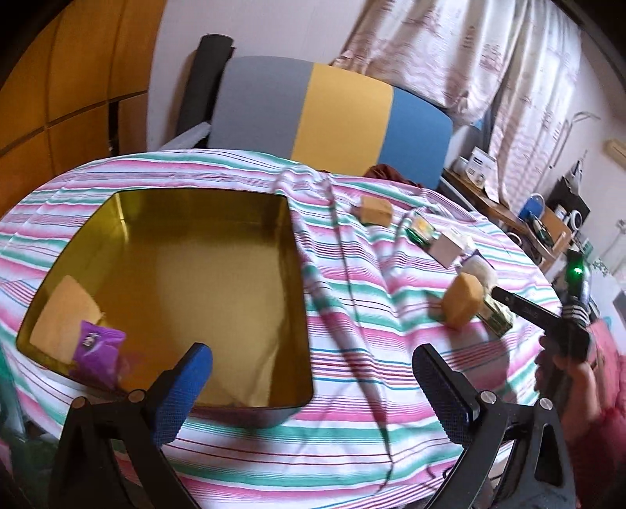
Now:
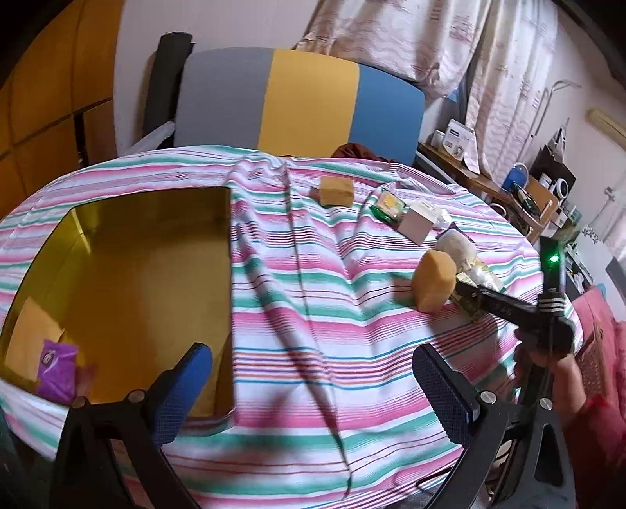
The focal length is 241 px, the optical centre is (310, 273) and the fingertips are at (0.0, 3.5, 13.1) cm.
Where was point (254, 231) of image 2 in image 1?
[306, 241]
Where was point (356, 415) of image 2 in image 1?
[401, 411]
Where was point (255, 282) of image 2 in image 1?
[310, 287]
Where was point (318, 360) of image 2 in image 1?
[371, 361]
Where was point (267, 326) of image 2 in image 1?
[322, 329]
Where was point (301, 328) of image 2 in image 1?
[356, 332]
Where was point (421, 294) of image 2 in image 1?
[451, 311]
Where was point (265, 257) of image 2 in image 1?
[317, 266]
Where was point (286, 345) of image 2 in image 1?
[341, 346]
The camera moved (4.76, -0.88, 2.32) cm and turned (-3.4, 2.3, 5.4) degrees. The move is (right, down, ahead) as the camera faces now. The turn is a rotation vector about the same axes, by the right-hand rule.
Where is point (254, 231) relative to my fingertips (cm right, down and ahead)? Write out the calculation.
Match in image 1: (306, 241)
Lens distortion: small
With the camera's turn undone = (306, 241) rotated by (3.4, -2.3, -5.4) degrees = (293, 227)
Disparity in x = 293 - 254 = 39 px
Pixels from centre = 293 - 310 = -17 px
Depth = (focal length * move right - pixels from centre * move ahead) / disparity = (241 * 4.76 - (-17) * 2.32) / 39 = (1147.16 - (-39.44)) / 39 = 1186.6 / 39 = 30.4 cm
Right of the camera ~ -7.3 cm
Down from the camera ~ -5.5 cm
From the fingertips = (right, down, depth) - fingertips = (-7.3, -5.5, 30.4) - (0.0, 3.5, 13.1) = (-7.3, -9.0, 17.3) cm
Is that point where the fingertips would close? no
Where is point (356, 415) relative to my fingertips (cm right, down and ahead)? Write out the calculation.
Match in image 1: (401, 411)
Lens distortion: too large to triangulate
Depth ~ 16.9 cm
Right of the camera ~ 3.7 cm
Down from the camera ~ 11.5 cm
From the fingertips = (right, down, depth) - fingertips = (3.7, 11.5, 16.9) - (0.0, 3.5, 13.1) = (3.7, 8.0, 3.8) cm
Is that point where the fingertips would close? no
